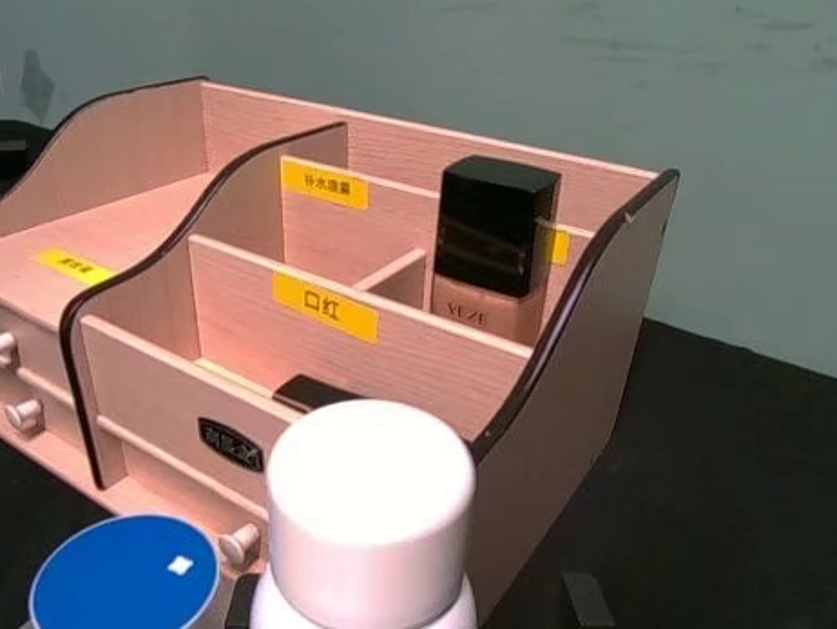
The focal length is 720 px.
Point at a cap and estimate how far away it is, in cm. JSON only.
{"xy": [493, 200], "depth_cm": 24.4}
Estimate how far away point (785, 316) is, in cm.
43.6
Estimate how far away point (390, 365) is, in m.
0.26
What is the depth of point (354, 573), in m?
0.11
